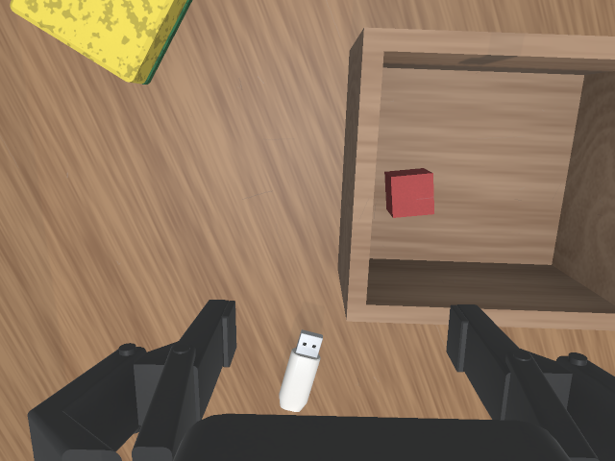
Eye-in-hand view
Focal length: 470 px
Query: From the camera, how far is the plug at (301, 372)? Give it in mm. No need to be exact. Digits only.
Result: 250
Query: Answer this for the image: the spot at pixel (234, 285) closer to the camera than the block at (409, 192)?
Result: no
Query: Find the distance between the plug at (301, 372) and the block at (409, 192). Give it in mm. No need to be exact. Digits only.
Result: 112
